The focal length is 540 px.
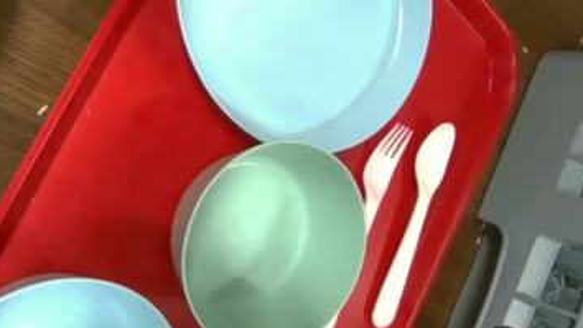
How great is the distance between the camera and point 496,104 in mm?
442

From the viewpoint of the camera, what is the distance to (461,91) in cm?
42.8

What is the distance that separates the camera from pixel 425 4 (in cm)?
36.9

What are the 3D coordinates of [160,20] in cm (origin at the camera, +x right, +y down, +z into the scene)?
(-7.2, -7.9, 28.9)

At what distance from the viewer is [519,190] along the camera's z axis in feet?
1.46

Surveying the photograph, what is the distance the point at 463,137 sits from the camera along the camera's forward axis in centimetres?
43.4

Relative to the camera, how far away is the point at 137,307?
0.26 meters

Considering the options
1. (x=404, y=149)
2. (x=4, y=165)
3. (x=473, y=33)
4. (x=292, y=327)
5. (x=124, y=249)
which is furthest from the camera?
(x=473, y=33)

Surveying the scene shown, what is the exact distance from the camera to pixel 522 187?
1.454 feet

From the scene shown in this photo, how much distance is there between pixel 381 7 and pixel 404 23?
19 millimetres

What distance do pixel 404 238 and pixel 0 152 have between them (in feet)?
0.91

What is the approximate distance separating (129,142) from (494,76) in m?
0.30

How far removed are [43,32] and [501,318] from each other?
0.37 metres

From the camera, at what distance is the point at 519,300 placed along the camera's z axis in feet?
1.35

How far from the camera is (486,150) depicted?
43.5cm

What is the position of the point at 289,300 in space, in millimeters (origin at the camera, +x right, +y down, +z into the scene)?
(-2, 86, 336)

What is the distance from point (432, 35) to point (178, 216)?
0.768 feet

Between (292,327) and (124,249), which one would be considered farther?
(292,327)

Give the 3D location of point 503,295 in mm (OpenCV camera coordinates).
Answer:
(159, 100, 418)

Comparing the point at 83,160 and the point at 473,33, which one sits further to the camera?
the point at 473,33

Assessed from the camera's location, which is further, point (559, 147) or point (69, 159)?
point (559, 147)

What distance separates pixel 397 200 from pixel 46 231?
0.24 metres

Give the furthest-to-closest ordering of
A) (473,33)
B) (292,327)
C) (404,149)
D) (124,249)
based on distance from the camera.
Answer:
1. (473,33)
2. (404,149)
3. (292,327)
4. (124,249)
